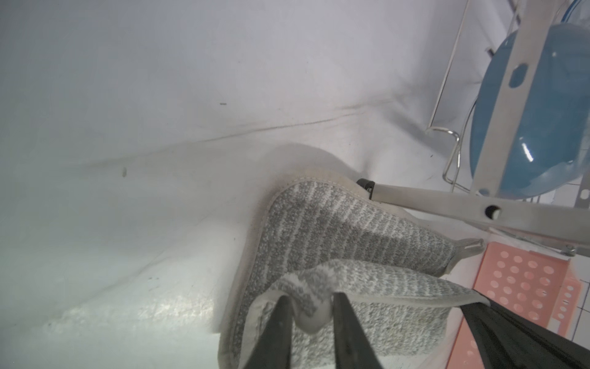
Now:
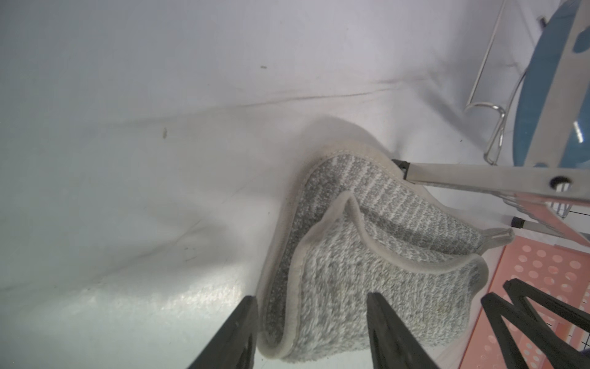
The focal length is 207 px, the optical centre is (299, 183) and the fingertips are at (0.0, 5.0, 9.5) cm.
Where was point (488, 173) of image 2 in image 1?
[437, 198]
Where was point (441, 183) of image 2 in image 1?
[400, 205]
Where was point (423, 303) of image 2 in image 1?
[404, 315]
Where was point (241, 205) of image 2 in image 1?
[206, 233]
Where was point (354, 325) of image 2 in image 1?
[320, 346]
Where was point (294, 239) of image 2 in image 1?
[260, 262]
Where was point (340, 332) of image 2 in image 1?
[303, 355]
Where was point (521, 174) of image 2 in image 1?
[463, 201]
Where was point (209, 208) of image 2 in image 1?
[173, 239]
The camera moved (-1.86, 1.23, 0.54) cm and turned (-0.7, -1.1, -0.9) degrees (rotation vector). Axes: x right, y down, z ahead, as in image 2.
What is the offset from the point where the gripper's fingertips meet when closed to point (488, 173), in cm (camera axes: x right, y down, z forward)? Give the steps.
Same point in image 1: (437, 198)
Lens distortion: small
With the camera's turn undone = (437, 198) rotated by (0.7, 1.1, 0.9) degrees = (442, 198)
Disparity in x = 442 − 488 = -46 px
Pixels from centre = 442 − 299 = 143 px
Depth = (focal length × move right − pixels from centre × move ahead) / disparity = (207 × (-1.86) − 143 × 0.54) / (-46) = (-385.02 − 77.22) / (-46) = -462.24 / (-46) = 10.0 cm
Right of the camera = (x − centre x) × depth / focal length = (488 − 299) × 10.0 / 207 = 9.1 cm
Down from the camera = (y − centre y) × depth / focal length = (173 − 183) × 10.0 / 207 = -0.5 cm
From the fingertips = (right, down, depth) − fingertips = (9.1, -0.5, 10.0) − (0.0, 5.0, 9.5) = (9.1, -5.5, 0.5) cm
Between the fingers? no
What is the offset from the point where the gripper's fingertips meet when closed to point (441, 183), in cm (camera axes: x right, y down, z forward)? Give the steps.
Same point in image 1: (400, 205)
Lens distortion: small
With the camera's turn undone = (400, 205) rotated by (0.7, 1.1, 0.9) degrees = (404, 204)
Disparity in x = 404 − 441 = -37 px
Pixels from centre = 404 − 299 = 105 px
Depth = (focal length × move right − pixels from centre × move ahead) / disparity = (207 × (-1.86) − 105 × 0.54) / (-37) = (-385.02 − 56.7) / (-37) = -441.72 / (-37) = 11.9 cm
Right of the camera = (x − centre x) × depth / focal length = (441 − 299) × 11.9 / 207 = 8.2 cm
Down from the camera = (y − centre y) × depth / focal length = (183 − 183) × 11.9 / 207 = 0.0 cm
From the fingertips = (right, down, depth) − fingertips = (8.2, 0.0, 11.9) − (0.0, 5.0, 9.5) = (8.2, -5.0, 2.4) cm
Between the fingers? no
